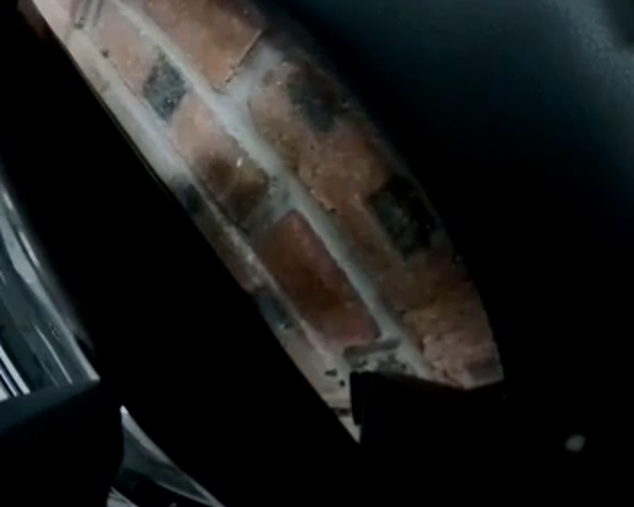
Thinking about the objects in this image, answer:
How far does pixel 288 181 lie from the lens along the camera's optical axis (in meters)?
0.152

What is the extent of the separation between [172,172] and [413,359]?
0.217 metres

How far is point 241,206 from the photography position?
6.72 inches

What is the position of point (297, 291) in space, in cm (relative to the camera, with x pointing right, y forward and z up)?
(-1.3, 18.7, -2.7)

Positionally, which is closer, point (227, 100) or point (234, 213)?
point (227, 100)

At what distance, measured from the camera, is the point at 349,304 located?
0.580 feet

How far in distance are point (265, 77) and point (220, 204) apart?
0.290 ft

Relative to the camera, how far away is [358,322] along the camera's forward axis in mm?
181

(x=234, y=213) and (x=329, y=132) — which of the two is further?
(x=234, y=213)

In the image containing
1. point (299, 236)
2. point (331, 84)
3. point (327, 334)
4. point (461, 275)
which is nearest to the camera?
point (331, 84)

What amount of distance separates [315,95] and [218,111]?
62 mm

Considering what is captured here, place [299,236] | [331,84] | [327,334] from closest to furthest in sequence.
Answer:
1. [331,84]
2. [299,236]
3. [327,334]

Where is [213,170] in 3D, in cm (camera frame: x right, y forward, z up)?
(-6.7, 16.5, 5.6)

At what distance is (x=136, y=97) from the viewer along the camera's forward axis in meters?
0.155

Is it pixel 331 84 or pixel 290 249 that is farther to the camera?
pixel 290 249

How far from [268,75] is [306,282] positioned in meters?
0.127

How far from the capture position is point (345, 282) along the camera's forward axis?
0.170 metres

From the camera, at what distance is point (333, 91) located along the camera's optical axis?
12.2cm

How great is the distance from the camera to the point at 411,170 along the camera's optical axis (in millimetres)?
129

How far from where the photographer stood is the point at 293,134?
138mm

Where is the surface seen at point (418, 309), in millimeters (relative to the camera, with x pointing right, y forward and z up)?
(60, 161, -32)

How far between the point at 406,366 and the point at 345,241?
9.8 centimetres

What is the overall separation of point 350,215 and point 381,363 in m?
0.109
